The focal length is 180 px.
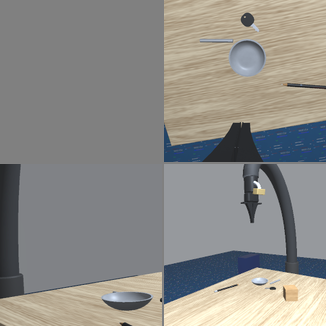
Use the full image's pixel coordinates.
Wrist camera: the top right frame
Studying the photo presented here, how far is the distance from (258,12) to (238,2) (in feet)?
0.15

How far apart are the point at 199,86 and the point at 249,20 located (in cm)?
18.8

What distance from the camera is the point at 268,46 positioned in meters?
0.39

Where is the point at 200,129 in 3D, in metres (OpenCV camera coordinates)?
(-0.108, 0.118, 0.448)

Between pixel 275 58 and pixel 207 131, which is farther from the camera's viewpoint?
pixel 207 131

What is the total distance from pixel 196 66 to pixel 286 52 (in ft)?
0.67

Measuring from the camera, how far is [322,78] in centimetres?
39.8

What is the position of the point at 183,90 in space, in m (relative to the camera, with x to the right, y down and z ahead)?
(-0.143, 0.022, 0.430)

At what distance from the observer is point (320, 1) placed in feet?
1.20

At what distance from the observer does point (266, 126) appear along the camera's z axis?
0.43 metres

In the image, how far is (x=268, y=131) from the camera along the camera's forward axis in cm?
135.1

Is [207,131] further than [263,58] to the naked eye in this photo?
Yes

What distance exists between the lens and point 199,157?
144.2 cm

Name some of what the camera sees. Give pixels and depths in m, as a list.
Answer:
- pen (311, 86): 0.397 m
- bowl (247, 57): 0.398 m
- key (248, 21): 0.381 m

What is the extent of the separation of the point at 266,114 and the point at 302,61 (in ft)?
0.49

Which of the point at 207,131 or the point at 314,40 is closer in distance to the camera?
the point at 314,40

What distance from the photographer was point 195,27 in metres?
0.40

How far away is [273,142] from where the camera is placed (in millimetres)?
1367
